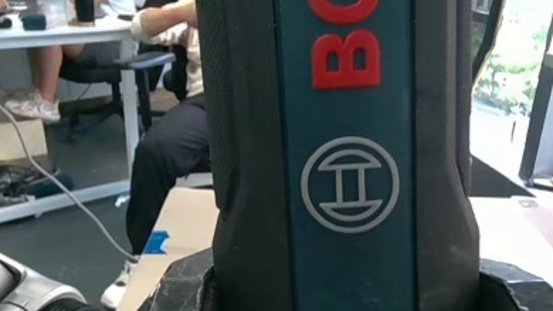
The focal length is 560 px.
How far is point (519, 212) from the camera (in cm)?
61.3
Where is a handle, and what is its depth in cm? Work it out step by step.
Location: (338, 152)
Endpoints: (221, 209), (468, 204)
Size in pixels = sqrt((468 - 221)^2 + (209 - 204)^2) = 247 px
Real size ≈ 3.2 cm
Distance from the camera = focal length * real size / size in pixels = 560 * 3.2 / 247 = 7.3 cm
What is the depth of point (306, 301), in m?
0.071
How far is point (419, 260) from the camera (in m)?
0.070
